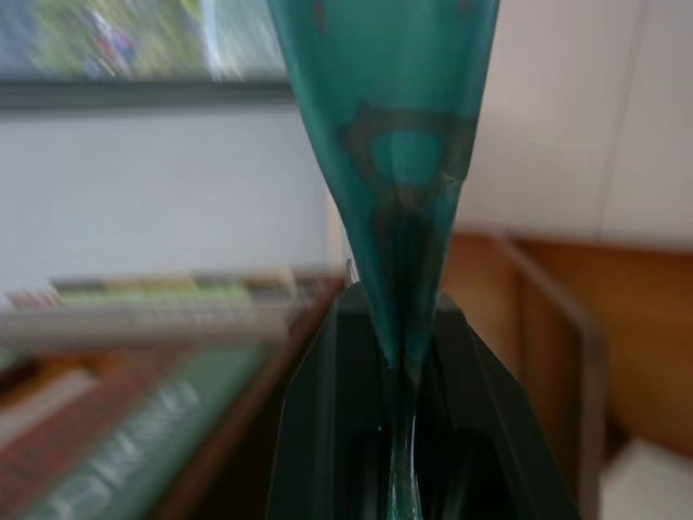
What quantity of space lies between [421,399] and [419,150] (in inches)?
1.54

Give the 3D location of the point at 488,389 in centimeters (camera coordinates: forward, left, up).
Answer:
(6.4, -2.1, -1.9)

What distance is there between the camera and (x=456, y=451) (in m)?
0.06

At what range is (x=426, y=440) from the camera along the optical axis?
65 millimetres

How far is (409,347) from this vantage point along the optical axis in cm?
6.8

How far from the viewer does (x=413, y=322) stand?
0.220 ft

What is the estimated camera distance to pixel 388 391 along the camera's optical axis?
6.4 centimetres

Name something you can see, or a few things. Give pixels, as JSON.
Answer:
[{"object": "teal-green book", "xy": [162, 433]}]

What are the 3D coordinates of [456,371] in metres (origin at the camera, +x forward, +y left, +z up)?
(0.064, -0.016, -0.017)

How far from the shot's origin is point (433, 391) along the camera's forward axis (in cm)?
6.4

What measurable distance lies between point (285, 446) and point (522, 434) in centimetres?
3.3

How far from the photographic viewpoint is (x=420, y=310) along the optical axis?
6.7cm

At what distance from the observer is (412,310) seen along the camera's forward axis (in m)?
0.07
